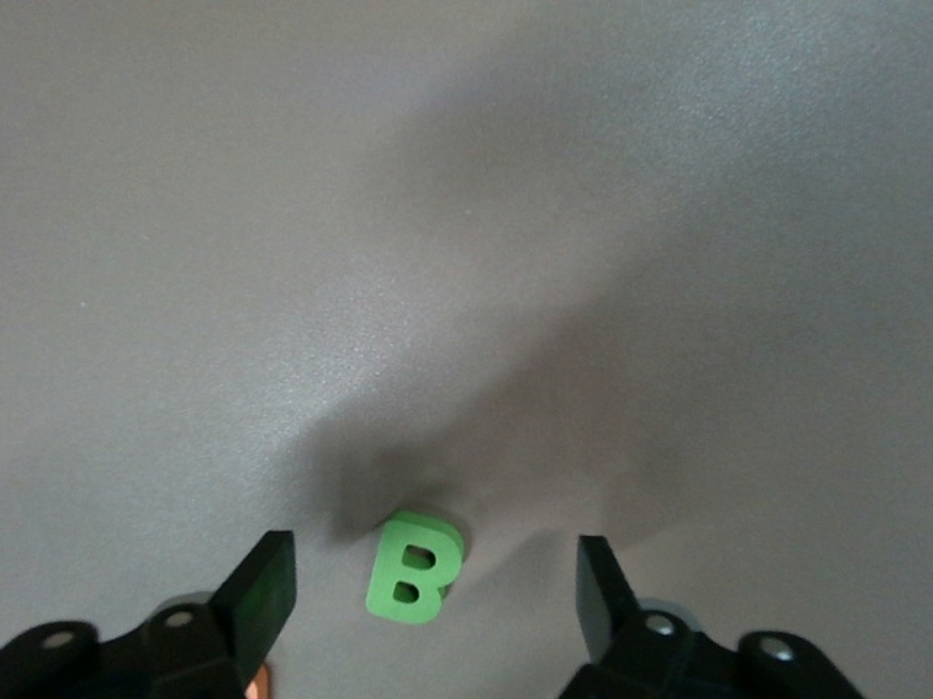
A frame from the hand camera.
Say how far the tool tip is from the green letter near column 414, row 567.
7 mm
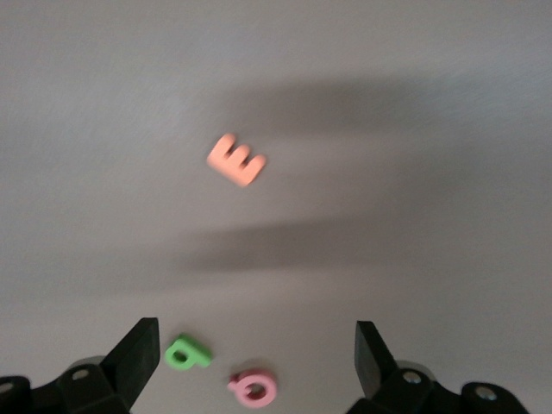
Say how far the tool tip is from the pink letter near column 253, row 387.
135 mm
